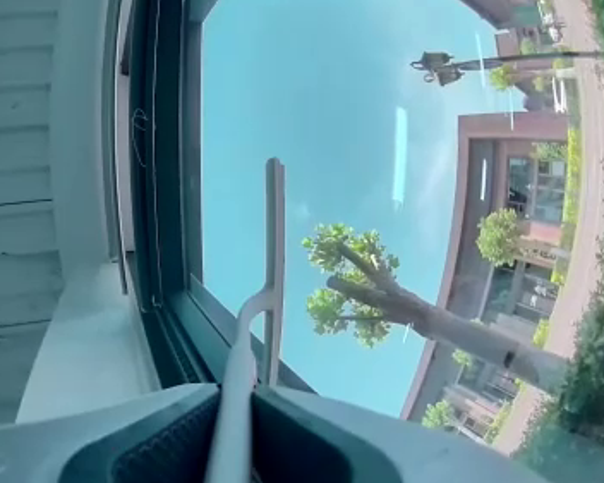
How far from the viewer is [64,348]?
35.2 centimetres

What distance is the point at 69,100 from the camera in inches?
31.81

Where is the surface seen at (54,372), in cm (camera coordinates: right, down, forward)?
(-41.8, 23.0, 28.7)

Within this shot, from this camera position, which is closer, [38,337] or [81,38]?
[81,38]

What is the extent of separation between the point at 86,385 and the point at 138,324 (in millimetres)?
214

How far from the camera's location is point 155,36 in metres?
0.378

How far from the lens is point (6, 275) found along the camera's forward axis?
0.811m

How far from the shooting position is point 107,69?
2.653 ft

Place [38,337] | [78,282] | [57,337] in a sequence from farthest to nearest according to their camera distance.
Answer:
[38,337], [78,282], [57,337]

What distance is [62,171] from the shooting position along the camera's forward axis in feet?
2.839

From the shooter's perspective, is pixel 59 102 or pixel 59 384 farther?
pixel 59 102

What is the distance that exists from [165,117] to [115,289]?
1.796 feet

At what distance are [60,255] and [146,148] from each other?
1053 millimetres

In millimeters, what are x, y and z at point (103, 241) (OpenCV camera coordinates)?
(-878, -10, 947)

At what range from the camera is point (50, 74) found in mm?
823

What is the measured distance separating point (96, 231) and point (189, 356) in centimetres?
99.2

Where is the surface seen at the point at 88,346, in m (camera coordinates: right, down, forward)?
(-0.414, 0.210, 0.378)

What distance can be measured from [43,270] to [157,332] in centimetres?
122.5

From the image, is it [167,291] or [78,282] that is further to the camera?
[78,282]

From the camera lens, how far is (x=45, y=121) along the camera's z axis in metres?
0.860

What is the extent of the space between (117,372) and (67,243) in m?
1.025

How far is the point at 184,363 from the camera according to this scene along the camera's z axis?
1.025 ft

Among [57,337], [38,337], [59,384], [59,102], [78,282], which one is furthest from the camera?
[38,337]
